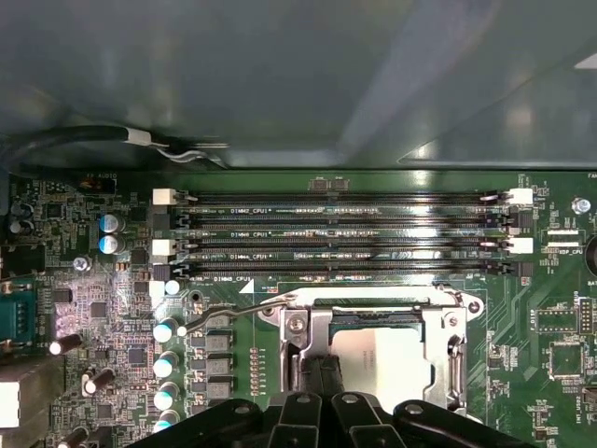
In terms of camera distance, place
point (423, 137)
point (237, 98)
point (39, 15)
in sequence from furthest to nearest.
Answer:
1. point (423, 137)
2. point (237, 98)
3. point (39, 15)

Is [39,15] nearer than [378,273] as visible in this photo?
Yes

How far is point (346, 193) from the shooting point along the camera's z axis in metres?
0.167

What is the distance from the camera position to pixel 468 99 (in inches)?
3.40

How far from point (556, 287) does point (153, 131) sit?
18.7 centimetres

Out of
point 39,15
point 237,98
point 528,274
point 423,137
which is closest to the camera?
point 39,15

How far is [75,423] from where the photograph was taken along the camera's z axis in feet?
0.536

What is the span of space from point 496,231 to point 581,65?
0.348 ft

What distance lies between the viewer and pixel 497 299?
171mm

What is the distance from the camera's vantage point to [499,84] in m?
0.078

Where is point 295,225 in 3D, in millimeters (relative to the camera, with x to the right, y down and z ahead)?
(-1, -2, 166)

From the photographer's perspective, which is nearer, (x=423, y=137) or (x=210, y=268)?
(x=423, y=137)

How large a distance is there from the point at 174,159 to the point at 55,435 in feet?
0.441

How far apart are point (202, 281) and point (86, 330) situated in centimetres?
5.7

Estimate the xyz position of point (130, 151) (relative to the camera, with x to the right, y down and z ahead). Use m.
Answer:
(-0.062, -0.029, 0.135)

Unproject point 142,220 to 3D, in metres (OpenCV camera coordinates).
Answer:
(-0.069, -0.004, 0.164)

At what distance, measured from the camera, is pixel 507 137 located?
120mm

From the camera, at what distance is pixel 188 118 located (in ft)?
0.354

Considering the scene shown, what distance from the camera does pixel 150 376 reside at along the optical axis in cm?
16.4

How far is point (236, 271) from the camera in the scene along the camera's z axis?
0.545 feet

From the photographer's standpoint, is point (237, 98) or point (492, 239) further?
point (492, 239)

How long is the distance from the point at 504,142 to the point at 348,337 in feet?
0.319

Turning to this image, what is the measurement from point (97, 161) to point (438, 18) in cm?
13.9
